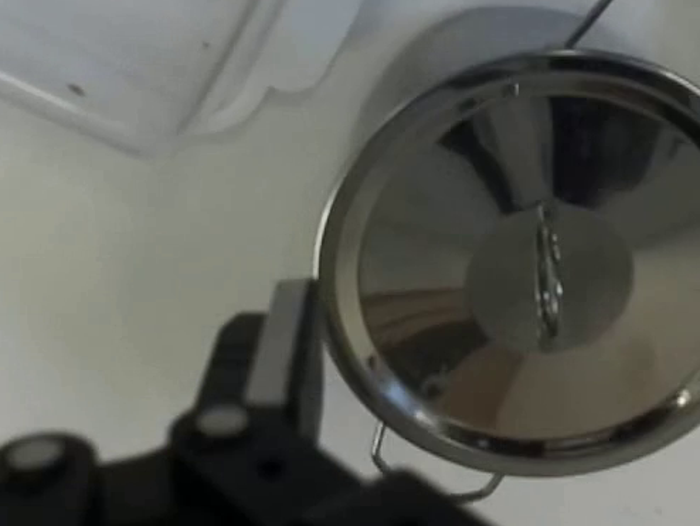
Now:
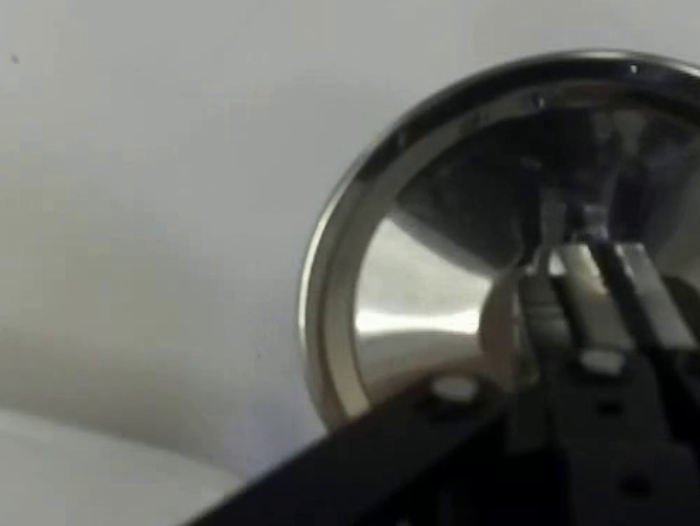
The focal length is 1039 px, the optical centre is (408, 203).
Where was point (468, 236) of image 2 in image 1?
moved
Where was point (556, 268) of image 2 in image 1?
moved
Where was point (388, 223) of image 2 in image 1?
moved
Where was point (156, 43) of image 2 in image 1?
out of view
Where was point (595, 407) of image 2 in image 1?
on the gripper
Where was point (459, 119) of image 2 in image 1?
moved
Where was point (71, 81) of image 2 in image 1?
out of view
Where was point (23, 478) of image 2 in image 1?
out of view
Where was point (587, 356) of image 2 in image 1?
on the gripper
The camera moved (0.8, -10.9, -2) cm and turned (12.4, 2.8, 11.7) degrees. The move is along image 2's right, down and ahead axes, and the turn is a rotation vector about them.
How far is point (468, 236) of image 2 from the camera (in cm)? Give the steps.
Same point in image 1: it moved, so can't triangulate
Depth ≈ 19.3 cm
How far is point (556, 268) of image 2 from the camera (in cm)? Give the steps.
Same point in image 1: it moved, so can't triangulate
Depth ≈ 16.5 cm
